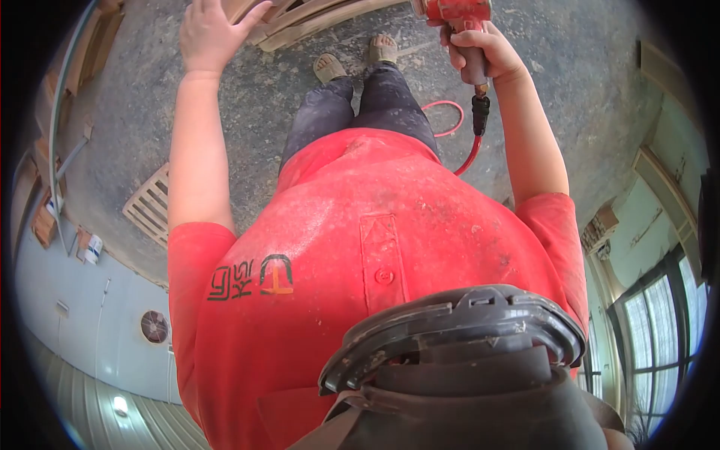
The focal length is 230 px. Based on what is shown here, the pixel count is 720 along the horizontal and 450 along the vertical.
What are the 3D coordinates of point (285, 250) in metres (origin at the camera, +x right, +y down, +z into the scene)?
(-0.056, 0.016, 0.158)

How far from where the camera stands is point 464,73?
24.0 cm

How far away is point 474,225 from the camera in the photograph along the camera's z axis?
0.553 ft

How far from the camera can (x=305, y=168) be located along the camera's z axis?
0.340 m

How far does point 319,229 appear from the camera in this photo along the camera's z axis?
167 millimetres

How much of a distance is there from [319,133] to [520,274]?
1.462 feet

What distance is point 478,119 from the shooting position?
30.2 cm

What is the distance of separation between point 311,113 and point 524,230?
54.2cm

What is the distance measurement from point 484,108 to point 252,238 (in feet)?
1.139

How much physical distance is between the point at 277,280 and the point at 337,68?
0.980m

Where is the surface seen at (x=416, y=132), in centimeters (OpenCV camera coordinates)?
(10.8, -19.7, 44.6)

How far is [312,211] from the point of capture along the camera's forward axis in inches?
6.82

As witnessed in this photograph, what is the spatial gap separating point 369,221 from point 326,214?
0.110 ft

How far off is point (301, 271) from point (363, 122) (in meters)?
0.411

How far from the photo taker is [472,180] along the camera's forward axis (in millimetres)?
1518

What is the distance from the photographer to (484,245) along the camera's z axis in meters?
0.163

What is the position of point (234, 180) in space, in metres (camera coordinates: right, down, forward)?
(-0.849, -0.300, 1.311)

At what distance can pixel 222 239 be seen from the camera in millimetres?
212
